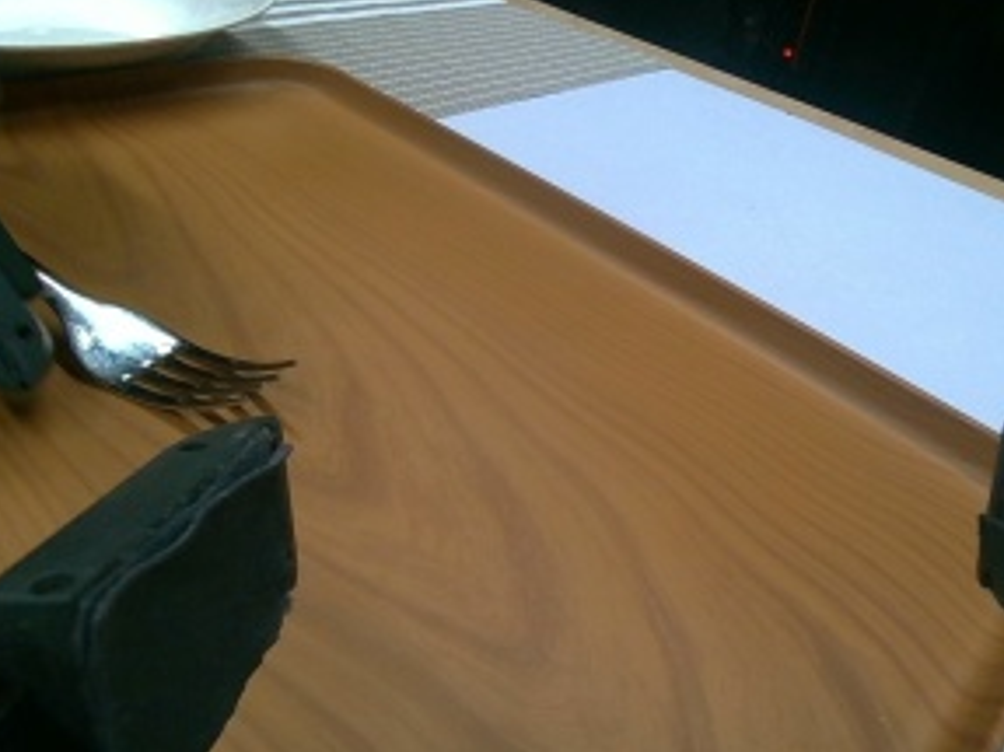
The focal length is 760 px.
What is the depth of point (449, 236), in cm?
27.2
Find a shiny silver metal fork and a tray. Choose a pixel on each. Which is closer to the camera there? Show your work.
Shiny silver metal fork: at (134, 358), depth: about 19.0 cm
Tray: at (641, 613), depth: about 16.1 cm
Compare the depths: 16.1 < 19.0
Answer: tray
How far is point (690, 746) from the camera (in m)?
0.140
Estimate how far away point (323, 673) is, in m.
0.140
